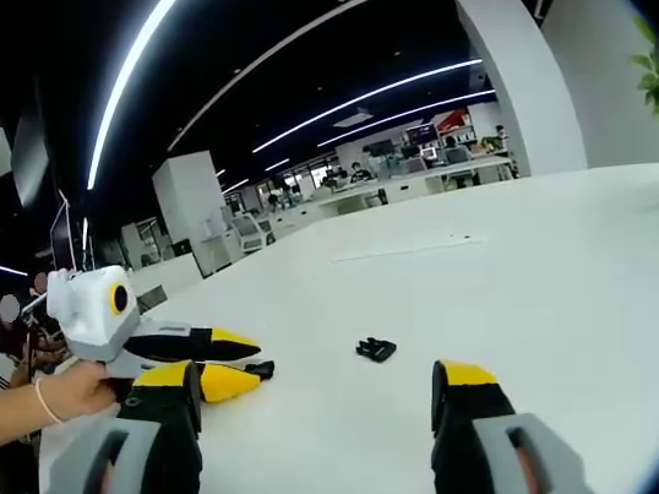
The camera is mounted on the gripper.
Q: Find the depth of point x=434, y=97.
A: 4.14 m
Q: Depth estimate for point x=304, y=353, please.
A: 0.23 m
Q: Need the closer of point x=317, y=169 and point x=380, y=248 to the camera.
A: Point x=380, y=248
Q: Of the two, point x=132, y=340 and point x=347, y=129, which one is farther back?
A: Point x=347, y=129
